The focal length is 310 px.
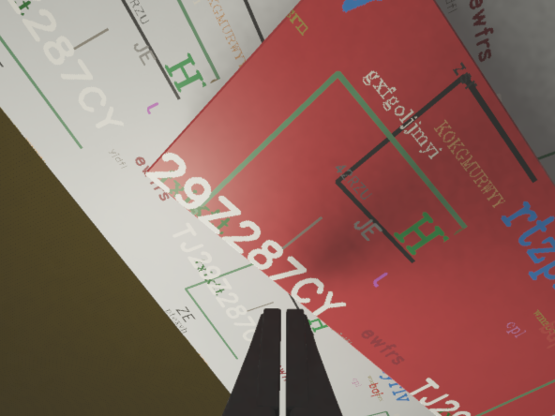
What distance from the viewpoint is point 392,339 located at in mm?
158

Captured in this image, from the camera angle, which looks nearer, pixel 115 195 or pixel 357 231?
pixel 357 231

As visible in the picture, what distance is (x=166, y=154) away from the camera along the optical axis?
0.391ft

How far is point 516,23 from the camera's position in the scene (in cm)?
14.1

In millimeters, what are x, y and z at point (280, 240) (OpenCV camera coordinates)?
(1, 14, 134)

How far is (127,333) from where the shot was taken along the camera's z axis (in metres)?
1.380

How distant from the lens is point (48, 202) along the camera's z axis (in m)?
1.109

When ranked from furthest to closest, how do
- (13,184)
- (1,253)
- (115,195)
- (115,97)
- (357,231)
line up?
(1,253) > (13,184) > (115,195) > (115,97) > (357,231)

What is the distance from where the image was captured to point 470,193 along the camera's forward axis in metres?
0.122

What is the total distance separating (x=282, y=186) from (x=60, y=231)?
1305mm

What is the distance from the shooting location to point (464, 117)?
10.9cm

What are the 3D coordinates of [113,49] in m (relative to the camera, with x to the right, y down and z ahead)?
(-0.079, -0.077, 0.152)

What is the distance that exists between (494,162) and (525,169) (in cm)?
1.3

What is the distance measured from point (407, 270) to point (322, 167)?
0.205 ft

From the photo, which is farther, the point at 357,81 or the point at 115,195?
the point at 115,195

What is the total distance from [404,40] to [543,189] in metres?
0.081

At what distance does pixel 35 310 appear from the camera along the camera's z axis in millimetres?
1337
